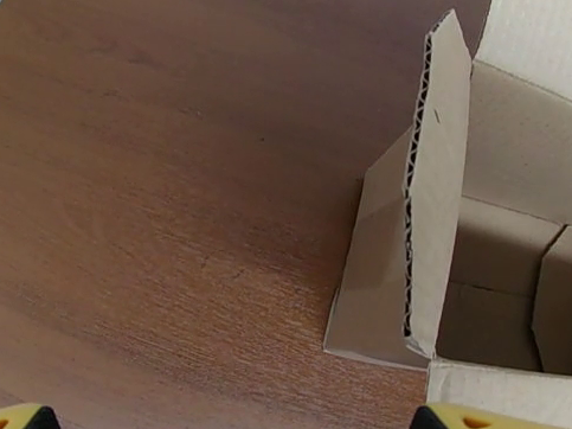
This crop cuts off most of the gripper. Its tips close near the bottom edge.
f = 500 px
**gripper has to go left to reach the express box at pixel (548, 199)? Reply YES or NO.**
NO

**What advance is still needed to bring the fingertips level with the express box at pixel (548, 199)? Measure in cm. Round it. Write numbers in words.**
twenty-two centimetres

